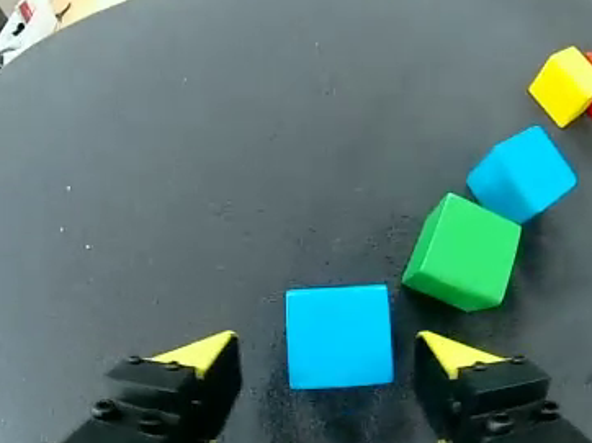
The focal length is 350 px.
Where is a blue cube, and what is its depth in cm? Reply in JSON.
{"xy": [337, 327], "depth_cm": 9.5}
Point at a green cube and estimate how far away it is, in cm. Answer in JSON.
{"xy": [461, 262], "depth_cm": 10.4}
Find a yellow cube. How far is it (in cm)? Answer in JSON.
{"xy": [569, 82], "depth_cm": 14.0}
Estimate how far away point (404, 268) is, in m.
0.133
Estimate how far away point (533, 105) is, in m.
0.166
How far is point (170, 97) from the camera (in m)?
0.159
